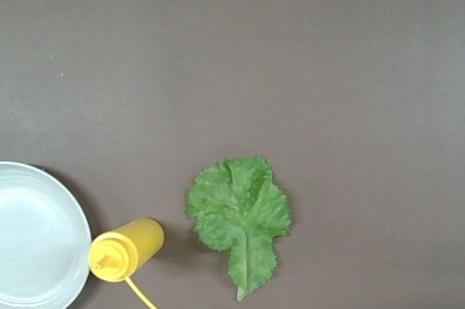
Q1. width of the green lettuce leaf seen at <237, 208>?
1: 29cm
2: 11cm
3: 21cm
4: 15cm
A1. 2

